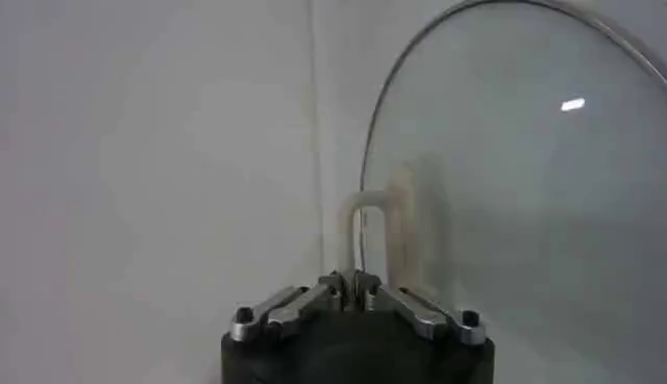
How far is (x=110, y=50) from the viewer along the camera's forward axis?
48.7cm

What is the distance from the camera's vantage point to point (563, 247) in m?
0.145

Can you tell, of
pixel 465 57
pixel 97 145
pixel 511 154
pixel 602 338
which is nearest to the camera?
pixel 602 338

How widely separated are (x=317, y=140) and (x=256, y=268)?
22.0 centimetres

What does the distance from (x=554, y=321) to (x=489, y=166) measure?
0.080 meters

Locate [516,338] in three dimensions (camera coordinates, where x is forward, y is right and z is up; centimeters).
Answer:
(17.3, 9.2, -7.2)

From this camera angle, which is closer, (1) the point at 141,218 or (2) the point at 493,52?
(2) the point at 493,52

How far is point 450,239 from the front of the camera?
0.219m

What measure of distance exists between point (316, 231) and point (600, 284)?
436mm

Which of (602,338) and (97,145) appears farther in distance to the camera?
(97,145)

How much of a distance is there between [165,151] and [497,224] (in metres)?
0.469

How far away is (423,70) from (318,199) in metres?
0.333

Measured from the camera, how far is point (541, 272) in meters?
0.156

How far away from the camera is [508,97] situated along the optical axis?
0.556ft

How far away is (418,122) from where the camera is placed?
249 millimetres

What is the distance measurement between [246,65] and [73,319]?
0.440 metres

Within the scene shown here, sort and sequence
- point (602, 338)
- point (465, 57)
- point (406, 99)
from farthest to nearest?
point (406, 99), point (465, 57), point (602, 338)

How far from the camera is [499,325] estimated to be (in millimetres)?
184

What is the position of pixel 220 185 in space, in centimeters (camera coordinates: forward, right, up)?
(51.7, -17.1, 1.7)

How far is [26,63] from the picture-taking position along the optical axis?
0.464 m

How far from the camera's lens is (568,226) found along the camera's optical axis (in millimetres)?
142

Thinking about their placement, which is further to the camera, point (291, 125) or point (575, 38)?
point (291, 125)

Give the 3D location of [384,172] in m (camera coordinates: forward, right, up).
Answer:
(0.310, 0.045, 0.021)
